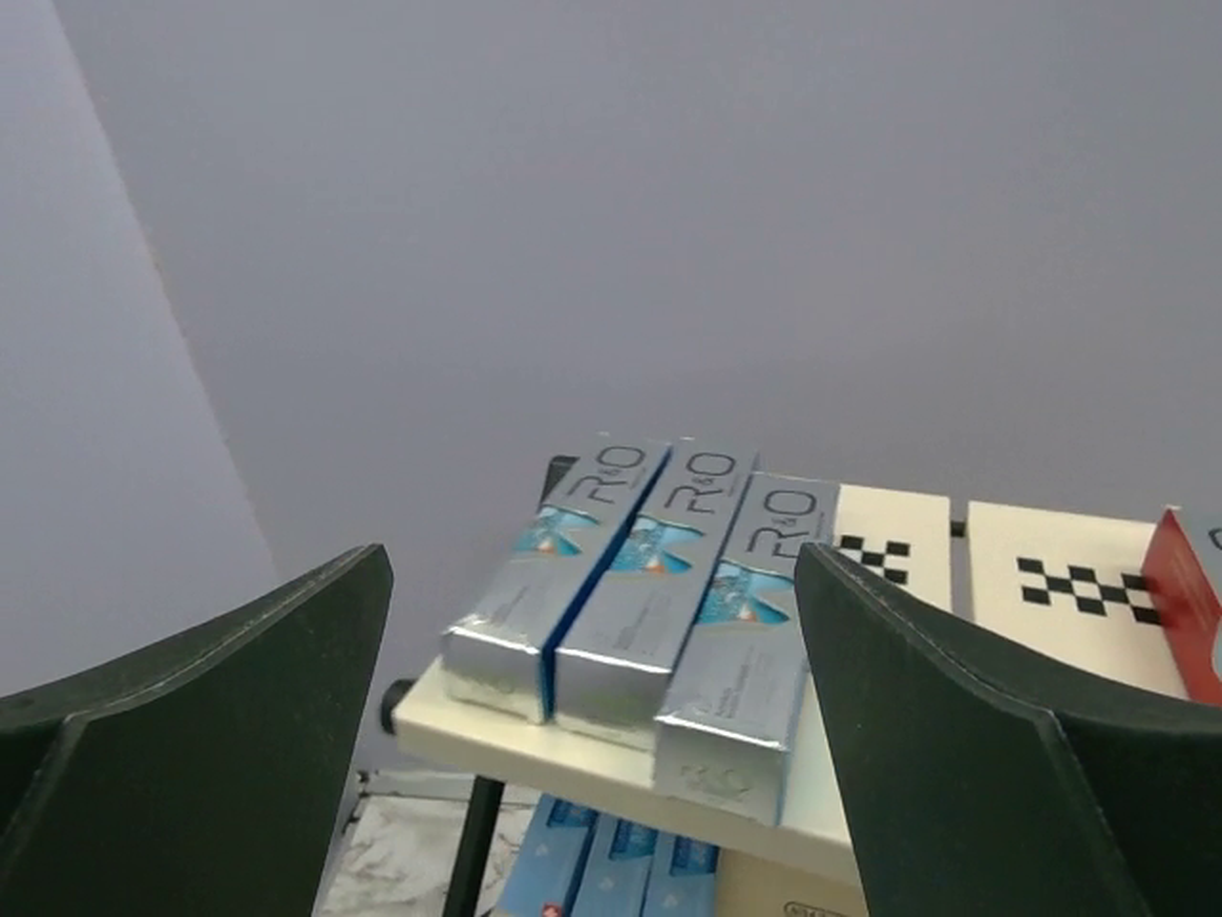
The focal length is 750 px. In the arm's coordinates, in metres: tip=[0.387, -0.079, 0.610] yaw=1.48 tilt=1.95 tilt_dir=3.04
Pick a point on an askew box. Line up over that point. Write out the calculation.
Askew box: at (728, 717)
Spot straight below the gripper: (599, 909)
Gap right in the image ~ 0.044 m
Gap up in the image ~ 0.066 m
Image right, in the arm's axes = (cos(yaw), sin(yaw)) = (cos(1.48), sin(1.48)) = (0.091, 0.996)
Image up, in the arm's axes = (-sin(yaw), cos(yaw)) = (-0.996, 0.091)
Move = gap right * image right + gap up * image up = 0.044 * (0.091, 0.996) + 0.066 * (-0.996, 0.091) = (-0.062, 0.050) m
Goal = tip + move = (0.387, -0.079) + (-0.062, 0.050) = (0.325, -0.029) m
Distance to move = sqrt((-0.062)**2 + 0.050**2) = 0.080 m
Lined up before the move (within 0.02 m)? 0.080 >= 0.02, so no
